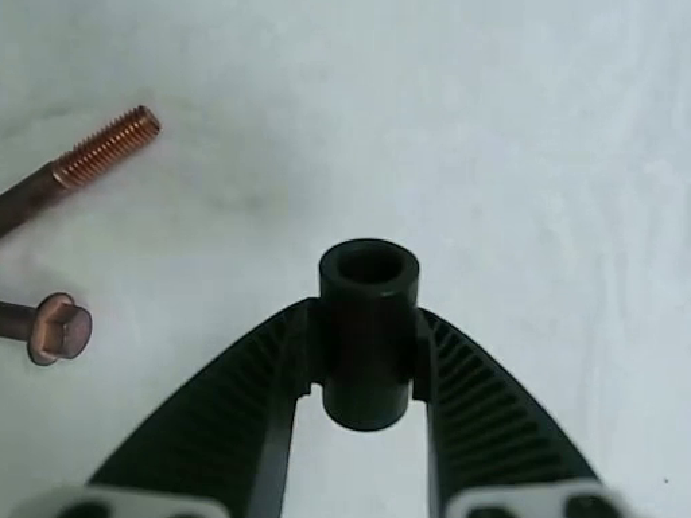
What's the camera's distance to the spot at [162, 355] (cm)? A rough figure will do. About 19 cm.
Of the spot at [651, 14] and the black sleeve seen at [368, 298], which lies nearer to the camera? The black sleeve seen at [368, 298].
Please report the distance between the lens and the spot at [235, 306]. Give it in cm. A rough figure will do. About 18 cm.
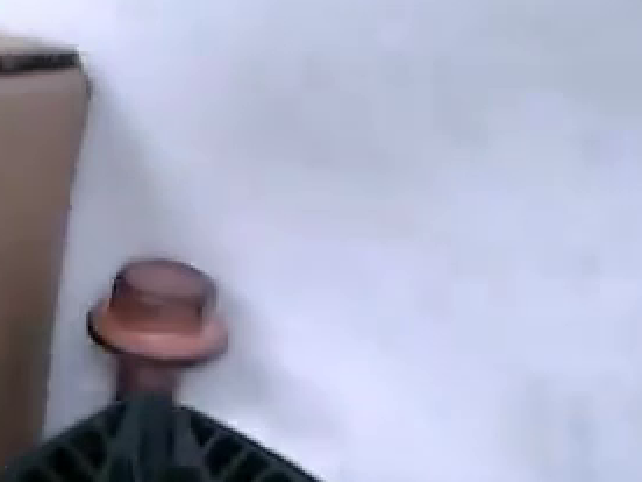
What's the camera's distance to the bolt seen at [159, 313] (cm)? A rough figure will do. About 14 cm.
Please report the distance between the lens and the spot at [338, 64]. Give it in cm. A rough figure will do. About 15 cm.
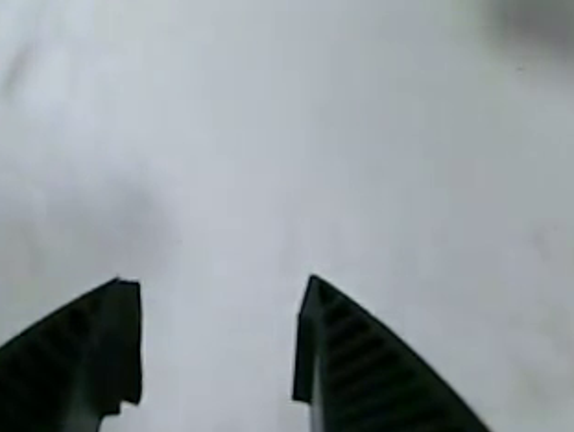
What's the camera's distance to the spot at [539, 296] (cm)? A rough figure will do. About 18 cm.
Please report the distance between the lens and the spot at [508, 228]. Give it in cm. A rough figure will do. About 18 cm.
